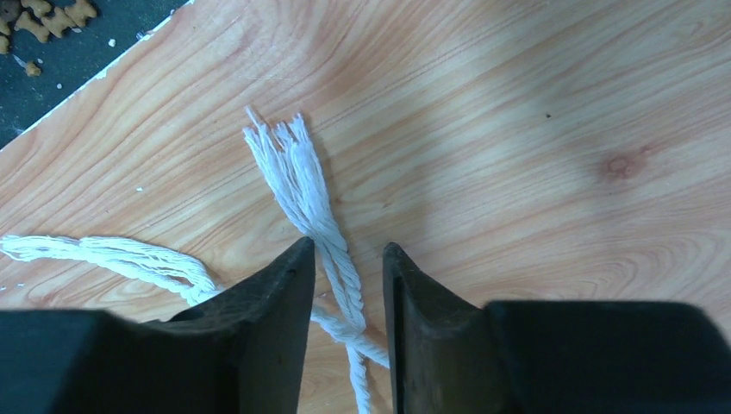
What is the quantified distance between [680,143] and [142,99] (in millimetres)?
182

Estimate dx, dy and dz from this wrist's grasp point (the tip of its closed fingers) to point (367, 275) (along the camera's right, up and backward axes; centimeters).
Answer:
(0.8, -1.2, -0.9)

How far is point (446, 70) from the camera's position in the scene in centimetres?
11.5

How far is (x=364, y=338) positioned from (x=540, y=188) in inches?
4.02

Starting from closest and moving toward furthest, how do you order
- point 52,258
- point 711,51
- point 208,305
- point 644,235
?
1. point 208,305
2. point 711,51
3. point 644,235
4. point 52,258

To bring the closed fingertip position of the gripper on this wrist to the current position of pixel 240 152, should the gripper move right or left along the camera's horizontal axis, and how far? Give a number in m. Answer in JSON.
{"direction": "left", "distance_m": 0.038}

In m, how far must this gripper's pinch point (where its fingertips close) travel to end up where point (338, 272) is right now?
0.013

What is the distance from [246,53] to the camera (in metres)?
0.117

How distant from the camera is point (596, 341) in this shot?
3.2 cm

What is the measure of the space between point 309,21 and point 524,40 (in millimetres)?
65

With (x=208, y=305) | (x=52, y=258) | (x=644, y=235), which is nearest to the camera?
(x=208, y=305)

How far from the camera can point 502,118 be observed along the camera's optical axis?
4.78 inches

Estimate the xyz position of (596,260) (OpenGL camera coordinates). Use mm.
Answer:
(94, -22, -146)

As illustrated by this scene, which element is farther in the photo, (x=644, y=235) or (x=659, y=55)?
(x=644, y=235)

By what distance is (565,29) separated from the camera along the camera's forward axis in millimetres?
108

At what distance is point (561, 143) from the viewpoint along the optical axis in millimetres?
124

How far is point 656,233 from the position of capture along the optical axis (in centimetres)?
13.9

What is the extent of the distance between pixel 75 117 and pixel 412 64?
12.0cm

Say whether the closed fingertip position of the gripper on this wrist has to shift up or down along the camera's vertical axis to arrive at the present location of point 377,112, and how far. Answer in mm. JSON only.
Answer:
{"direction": "up", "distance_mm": 49}

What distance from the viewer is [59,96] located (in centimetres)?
14.8

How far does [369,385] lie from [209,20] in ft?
0.589

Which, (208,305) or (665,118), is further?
(665,118)

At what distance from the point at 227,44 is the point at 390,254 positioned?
8.6 centimetres

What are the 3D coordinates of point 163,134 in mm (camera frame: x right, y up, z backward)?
(-71, 25, -132)

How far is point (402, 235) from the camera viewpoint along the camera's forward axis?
147 millimetres

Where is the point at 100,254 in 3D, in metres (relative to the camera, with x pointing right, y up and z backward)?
(-0.114, -0.022, -0.160)
